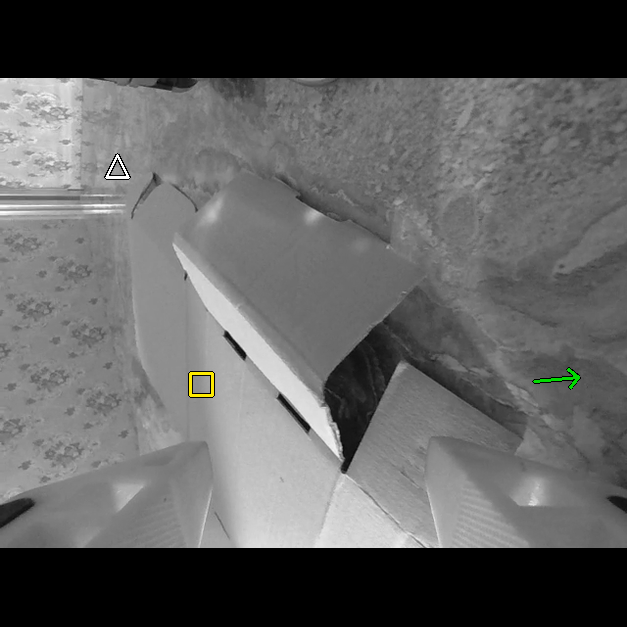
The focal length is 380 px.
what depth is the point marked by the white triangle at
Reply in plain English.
Depth: 37.4 cm.
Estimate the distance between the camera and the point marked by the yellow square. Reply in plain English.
Close to 22.0 cm.
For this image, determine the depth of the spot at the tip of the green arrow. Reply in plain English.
Maybe 7.5 cm.
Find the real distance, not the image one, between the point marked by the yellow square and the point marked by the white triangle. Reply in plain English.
Around 27.5 cm.
